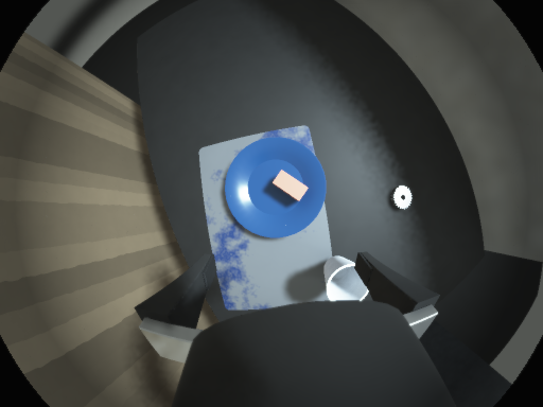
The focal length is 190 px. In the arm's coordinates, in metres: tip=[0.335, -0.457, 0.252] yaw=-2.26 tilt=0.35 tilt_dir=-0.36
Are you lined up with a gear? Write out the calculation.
Gear: pixel (404, 197)
Where the gripper would land: (290, 227)
Error right in the image ~ 0.224 m
Error up in the image ~ 0.052 m
Image right, in the arm's axes = (cos(yaw), sin(yaw)) = (cos(-2.26), sin(-2.26)) = (-0.636, -0.772)
Image up, in the arm's axes = (-sin(yaw), cos(yaw)) = (0.772, -0.636)
Move = error right * image right + error up * image up = 0.224 * (-0.636, -0.772) + 0.052 * (0.772, -0.636) = (-0.102, -0.206) m
New position = tip + move = (0.335, -0.457) + (-0.102, -0.206) = (0.233, -0.663) m
Length of the move = sqrt((-0.102)**2 + (-0.206)**2) = 0.230 m
Lined up (within 0.02 m)? 0.230 >= 0.02, so no
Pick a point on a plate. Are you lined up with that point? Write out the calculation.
Plate: pixel (267, 199)
Where the gripper would land: (290, 227)
Error right in the image ~ -0.041 m
Error up in the image ~ 0.048 m
Image right, in the arm's axes = (cos(yaw), sin(yaw)) = (cos(-2.26), sin(-2.26)) = (-0.636, -0.772)
Image up, in the arm's axes = (-sin(yaw), cos(yaw)) = (0.772, -0.636)
Move = error right * image right + error up * image up = -0.041 * (-0.636, -0.772) + 0.048 * (0.772, -0.636) = (0.063, 0.001) m
New position = tip + move = (0.335, -0.457) + (0.063, 0.001) = (0.398, -0.456) m
Length of the move = sqrt(0.063**2 + 0.001**2) = 0.063 m
Lined up (within 0.02 m)? 0.063 >= 0.02, so no
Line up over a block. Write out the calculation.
Block: pixel (290, 186)
Where the gripper would land: (290, 227)
Error right in the image ~ -0.001 m
Error up in the image ~ 0.068 m
Image right, in the arm's axes = (cos(yaw), sin(yaw)) = (cos(-2.26), sin(-2.26)) = (-0.636, -0.772)
Image up, in the arm's axes = (-sin(yaw), cos(yaw)) = (0.772, -0.636)
Move = error right * image right + error up * image up = -0.001 * (-0.636, -0.772) + 0.068 * (0.772, -0.636) = (0.053, -0.042) m
New position = tip + move = (0.335, -0.457) + (0.053, -0.042) = (0.388, -0.499) m
Length of the move = sqrt(0.053**2 + (-0.042)**2) = 0.068 m
Lined up before the move (within 0.02 m)? 0.068 >= 0.02, so no
